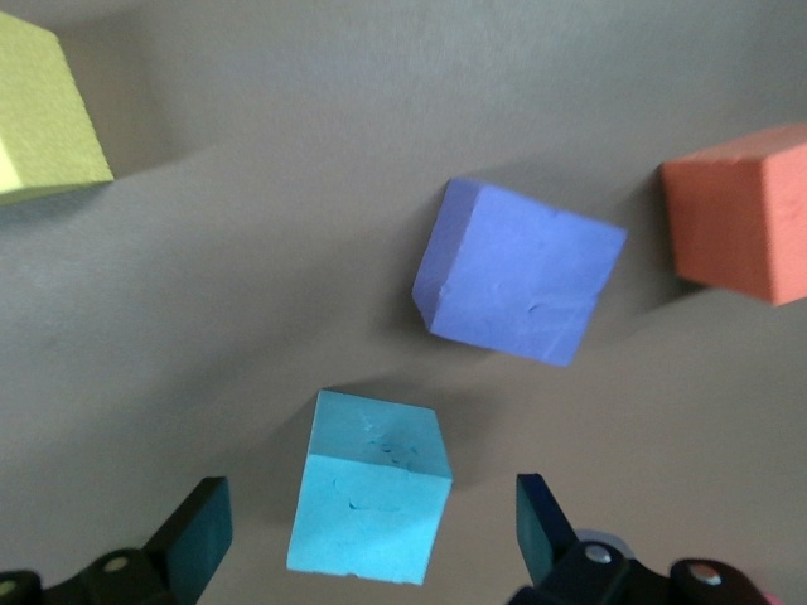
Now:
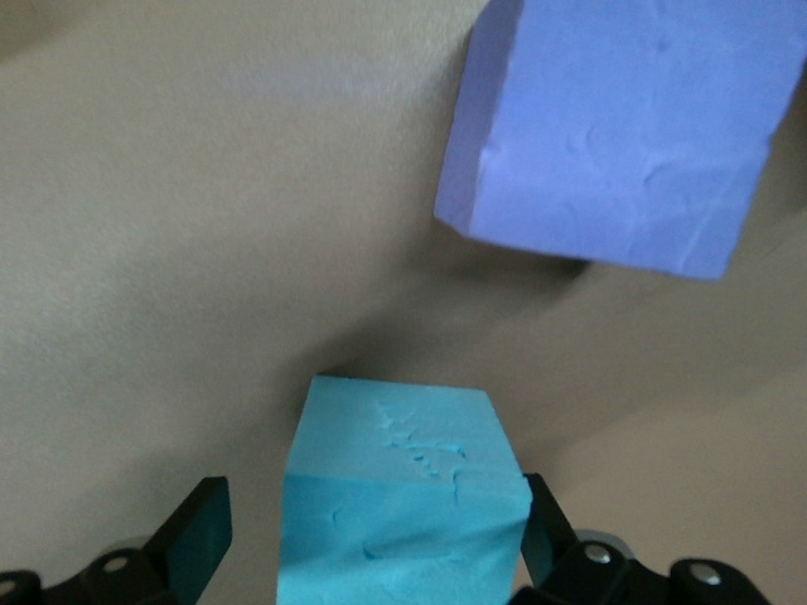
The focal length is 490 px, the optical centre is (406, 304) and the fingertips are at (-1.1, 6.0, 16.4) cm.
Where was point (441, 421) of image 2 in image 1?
[403, 428]
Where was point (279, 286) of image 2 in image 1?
[302, 330]
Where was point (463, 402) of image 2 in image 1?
[418, 417]
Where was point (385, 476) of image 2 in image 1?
[366, 460]
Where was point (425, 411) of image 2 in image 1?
[393, 421]
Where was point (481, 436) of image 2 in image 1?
[427, 440]
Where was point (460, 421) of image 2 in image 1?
[415, 430]
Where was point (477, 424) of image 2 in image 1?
[426, 432]
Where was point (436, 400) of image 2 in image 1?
[401, 414]
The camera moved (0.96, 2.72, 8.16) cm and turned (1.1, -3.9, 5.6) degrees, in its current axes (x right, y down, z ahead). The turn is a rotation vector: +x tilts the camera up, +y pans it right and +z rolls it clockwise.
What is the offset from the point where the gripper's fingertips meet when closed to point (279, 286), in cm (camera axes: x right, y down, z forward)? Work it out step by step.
In image 1: (302, 330)
Lens distortion: small
With the camera's turn undone = (302, 330) rotated by (-1.1, 3.9, -5.6) degrees = (340, 347)
Disparity in x = 340 - 279 = 61 px
Pixels from centre = 340 - 406 = -66 px
Depth = (focal length · move right - pixels from centre · move ahead) / disparity = (490 · 0.96 - (-66) · 8.16) / 61 = (470.4 - (-538.56)) / 61 = 1008.96 / 61 = 16.5 cm
Right of the camera = (x - centre x) · depth / focal length = (279 - 406) · 16.5 / 490 = -4.3 cm
Down from the camera = (y - centre y) · depth / focal length = (286 - 304) · 16.5 / 490 = -0.6 cm
From the fingertips = (right, down, depth) - fingertips = (-4.3, -0.6, 16.5) - (-1.1, 6.0, 16.4) = (-3.2, -6.6, 0.1) cm
Is that point where the fingertips would close? no
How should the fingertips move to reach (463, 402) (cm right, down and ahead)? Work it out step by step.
In image 1: (418, 417)
Lens distortion: small
With the camera's turn undone = (418, 417) rotated by (-1.1, 3.9, -5.6) degrees = (463, 424)
Disparity in y = 424 - 402 = 22 px
Pixels from centre = 424 - 304 = 120 px
Depth = (focal length · move down - pixels from centre · move ahead) / disparity = (490 · 2.72 - 120 · 8.16) / 22 = (1332.8 - 979.2) / 22 = 353.6 / 22 = 16.1 cm
Right of the camera = (x - centre x) · depth / focal length = (463 - 406) · 16.1 / 490 = 1.9 cm
Down from the camera = (y - centre y) · depth / focal length = (402 - 304) · 16.1 / 490 = 3.2 cm
From the fingertips = (right, down, depth) - fingertips = (1.9, 3.2, 16.1) - (-1.1, 6.0, 16.4) = (3.0, -2.8, -0.3) cm
Is that point where the fingertips would close? no
